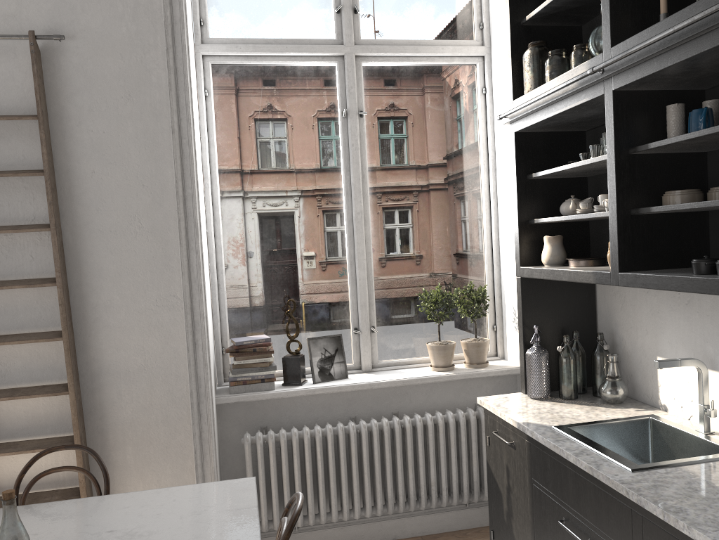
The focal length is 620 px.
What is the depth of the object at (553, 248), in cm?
293.7
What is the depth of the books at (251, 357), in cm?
352.2
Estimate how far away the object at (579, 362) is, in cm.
304.7
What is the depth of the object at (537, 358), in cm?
299.1
